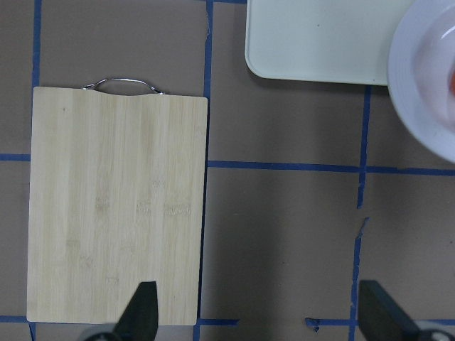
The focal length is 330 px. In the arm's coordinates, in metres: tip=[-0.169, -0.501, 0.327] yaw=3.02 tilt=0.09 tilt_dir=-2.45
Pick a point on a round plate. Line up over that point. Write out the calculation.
Round plate: at (421, 65)
Spot straight below the gripper: (224, 201)
Offset right in the picture ≈ 0.261 m
Offset up in the picture ≈ 0.187 m
Picture right, in the arm's axes = (cos(yaw), sin(yaw)) = (cos(3.02), sin(3.02)) = (-0.993, 0.121)
Picture up, in the arm's axes = (-sin(yaw), cos(yaw)) = (-0.121, -0.993)
Move = offset right * picture right + offset up * picture up = 0.261 * (-0.993, 0.121) + 0.187 * (-0.121, -0.993) = (-0.282, -0.154) m
New position = tip + move = (-0.169, -0.501) + (-0.282, -0.154) = (-0.451, -0.655) m
Distance to move = sqrt((-0.282)^2 + (-0.154)^2) = 0.321 m
Lined up before moving (within 0.02 m)? 0.321 >= 0.02, so no
